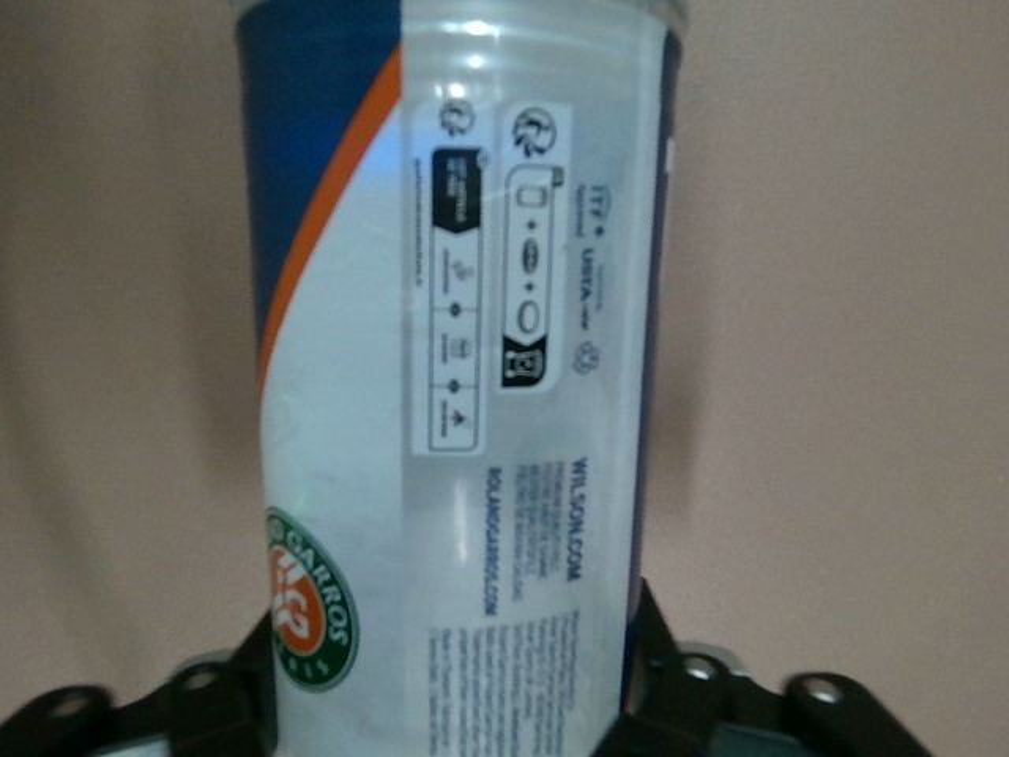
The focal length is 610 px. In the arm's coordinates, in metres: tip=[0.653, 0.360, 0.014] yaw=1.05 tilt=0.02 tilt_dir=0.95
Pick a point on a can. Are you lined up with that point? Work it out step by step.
Can: at (461, 158)
Going straight down, the gripper lands at: (469, 572)
Gap right in the image ≈ 0.003 m
Gap up in the image ≈ 0.097 m
Image right, in the arm's axes = (cos(yaw), sin(yaw)) = (cos(1.05), sin(1.05)) = (0.498, 0.867)
Image up, in the arm's axes = (-sin(yaw), cos(yaw)) = (-0.867, 0.498)
Move = gap right · image right + gap up · image up = 0.003 · (0.498, 0.867) + 0.097 · (-0.867, 0.498) = (-0.083, 0.051) m
Target = tip + move = (0.653, 0.360) + (-0.083, 0.051) = (0.570, 0.411) m
Distance to move = √((-0.083)² + 0.051²) = 0.097 m
Lined up (within 0.02 m)? 0.097 ≥ 0.02, so no
